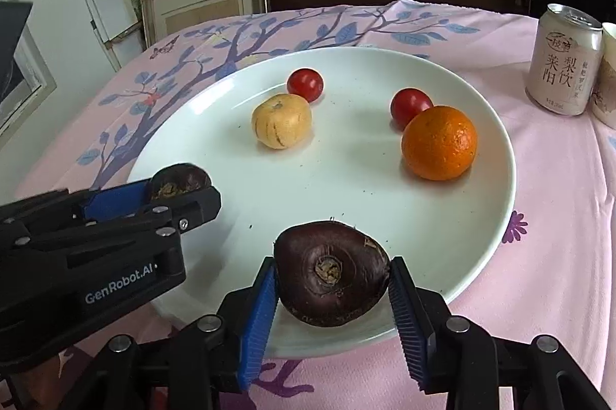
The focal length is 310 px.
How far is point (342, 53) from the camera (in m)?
0.26
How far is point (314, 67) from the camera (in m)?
0.27
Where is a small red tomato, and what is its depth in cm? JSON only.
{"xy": [305, 83], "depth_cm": 24.4}
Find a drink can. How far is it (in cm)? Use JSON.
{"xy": [567, 53], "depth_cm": 17.9}
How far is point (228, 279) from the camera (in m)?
0.16
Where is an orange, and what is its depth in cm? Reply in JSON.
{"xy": [440, 137], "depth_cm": 16.3}
